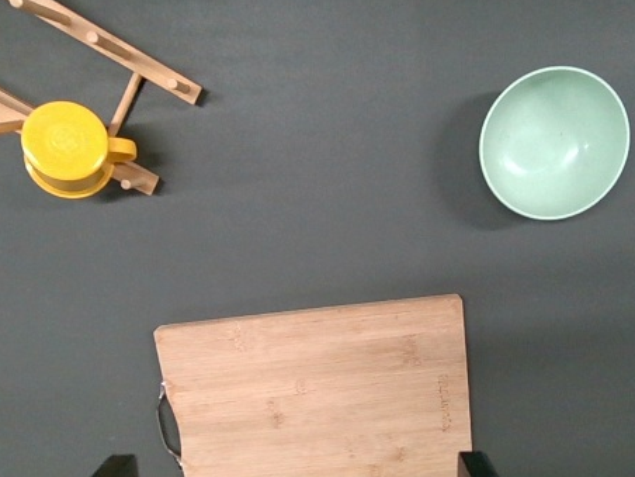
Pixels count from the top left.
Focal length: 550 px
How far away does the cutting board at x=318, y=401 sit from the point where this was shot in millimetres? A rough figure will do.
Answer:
585 mm
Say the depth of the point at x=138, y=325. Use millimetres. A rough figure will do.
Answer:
598 mm
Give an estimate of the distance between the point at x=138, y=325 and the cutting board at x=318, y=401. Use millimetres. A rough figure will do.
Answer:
214 mm
